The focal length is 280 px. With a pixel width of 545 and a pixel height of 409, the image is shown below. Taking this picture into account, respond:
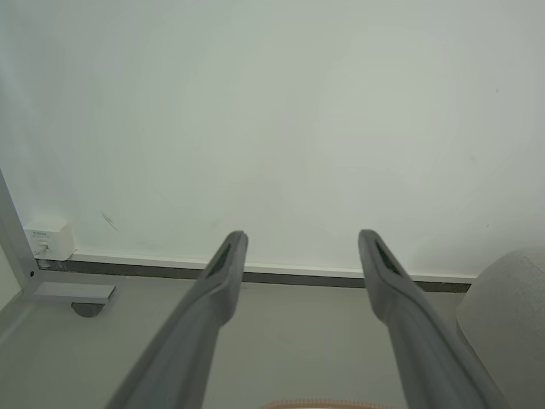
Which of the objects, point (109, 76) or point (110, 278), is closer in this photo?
point (109, 76)

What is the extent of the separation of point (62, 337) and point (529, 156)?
1124 mm

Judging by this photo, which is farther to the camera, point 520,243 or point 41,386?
point 520,243

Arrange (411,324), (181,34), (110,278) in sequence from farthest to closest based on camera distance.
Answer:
(110,278) → (181,34) → (411,324)

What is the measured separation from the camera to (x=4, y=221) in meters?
0.506

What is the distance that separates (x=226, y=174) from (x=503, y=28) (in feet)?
2.074

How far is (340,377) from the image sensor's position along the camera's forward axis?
0.562 meters

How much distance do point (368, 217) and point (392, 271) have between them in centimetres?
64.3

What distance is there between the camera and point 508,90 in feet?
1.763

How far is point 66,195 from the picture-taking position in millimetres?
635

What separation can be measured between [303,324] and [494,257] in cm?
60.7

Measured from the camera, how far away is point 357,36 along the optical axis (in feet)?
1.611

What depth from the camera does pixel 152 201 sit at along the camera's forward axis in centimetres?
64.9

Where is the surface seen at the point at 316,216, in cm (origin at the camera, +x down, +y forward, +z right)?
(2.9, 68.1, 10.7)

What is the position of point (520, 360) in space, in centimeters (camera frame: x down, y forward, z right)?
(26.6, 42.9, 42.0)

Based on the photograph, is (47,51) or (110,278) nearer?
(47,51)

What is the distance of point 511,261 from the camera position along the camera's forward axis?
499 mm

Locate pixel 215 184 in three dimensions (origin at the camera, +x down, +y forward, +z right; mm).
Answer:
(-45, 633, -128)

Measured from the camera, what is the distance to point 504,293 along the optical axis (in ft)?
1.579

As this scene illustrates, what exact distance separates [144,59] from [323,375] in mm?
702

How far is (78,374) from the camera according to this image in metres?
0.531

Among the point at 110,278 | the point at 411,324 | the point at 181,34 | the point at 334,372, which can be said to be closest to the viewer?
the point at 411,324

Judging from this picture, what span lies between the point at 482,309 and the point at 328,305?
34.4 centimetres
